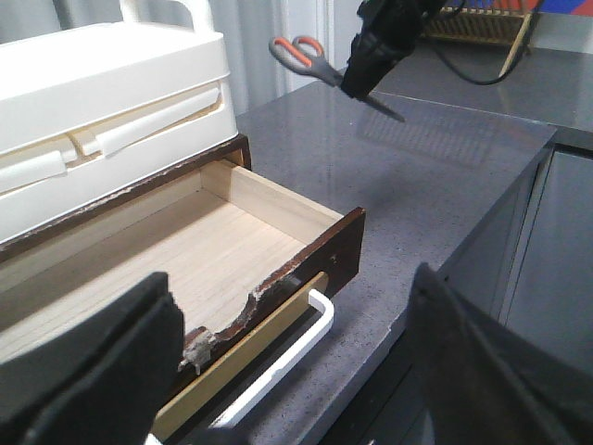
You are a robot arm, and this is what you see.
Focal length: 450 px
**Any idea how far the grey speckled counter at 417,157 is from the wooden dish rack at 483,27? Measure in mm. Reply in plain English.**
Straight line: 668 millimetres.

**Estimate depth: the wooden dish rack at 483,27. Measure in mm. Reply in plain English.**
Around 1294 millimetres.

**Which sits in front relative to the camera, the white plastic box at 102,83 or the drawer at 185,249? Reply in plain English.**
The white plastic box sits closer.

**Depth of pixel 57,420 from the viewer? Measure in mm. Reply in plain English.**
Approximately 65 millimetres.

**From where this photo was taken, how far away is the scissors at 315,63? Measure in mm. Reply in plain English.**
About 557 millimetres.

**How far is the grey speckled counter at 417,157 from me, looking through this camera? Measure in mm. Reply in plain English.**
Close to 858 millimetres.

